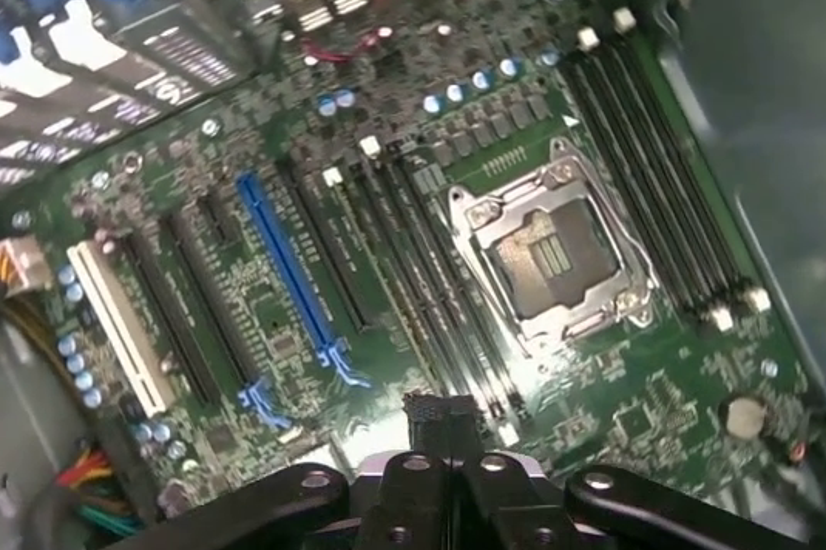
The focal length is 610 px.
Is the gripper opening of 6 cm wide enough to fit around the CPU socket?
No.

Given the location of the motherboard at pixel <456, 195>, what camera-frame translation (left/right, up/down, forward/back) would bring the CPU socket at pixel <553, 254> to it? I need it in centimetres. Round it.
5 cm left, then 3 cm up, then 0 cm forward.

